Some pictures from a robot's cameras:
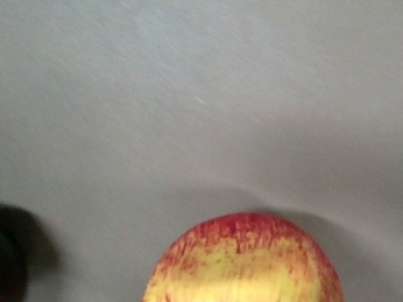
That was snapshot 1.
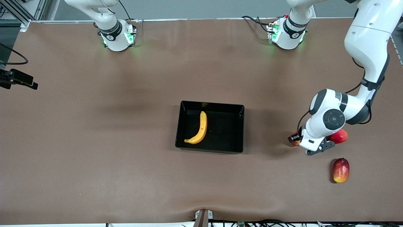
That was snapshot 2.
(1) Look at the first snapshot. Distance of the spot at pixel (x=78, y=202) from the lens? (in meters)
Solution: 0.202
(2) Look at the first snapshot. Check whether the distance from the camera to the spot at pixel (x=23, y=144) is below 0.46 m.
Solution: yep
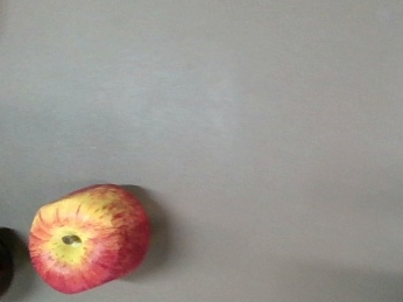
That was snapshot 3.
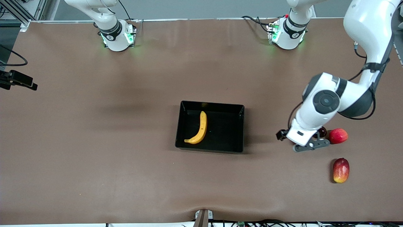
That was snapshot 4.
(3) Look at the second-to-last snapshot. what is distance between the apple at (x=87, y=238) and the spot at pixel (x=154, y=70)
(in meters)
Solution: 0.131
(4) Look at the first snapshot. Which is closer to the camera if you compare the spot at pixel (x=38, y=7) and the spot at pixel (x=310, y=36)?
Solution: spot at pixel (x=310, y=36)
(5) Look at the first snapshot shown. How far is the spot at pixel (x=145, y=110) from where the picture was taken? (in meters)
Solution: 0.190
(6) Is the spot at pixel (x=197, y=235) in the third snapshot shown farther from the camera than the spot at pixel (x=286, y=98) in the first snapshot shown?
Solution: yep
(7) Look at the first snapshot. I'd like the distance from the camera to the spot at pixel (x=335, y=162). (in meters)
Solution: 0.172
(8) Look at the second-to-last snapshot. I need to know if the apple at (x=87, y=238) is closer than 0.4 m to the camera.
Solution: yep
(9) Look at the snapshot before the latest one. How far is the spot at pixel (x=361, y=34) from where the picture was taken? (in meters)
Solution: 0.306
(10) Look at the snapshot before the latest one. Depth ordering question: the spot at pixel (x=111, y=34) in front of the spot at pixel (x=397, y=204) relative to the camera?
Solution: nope
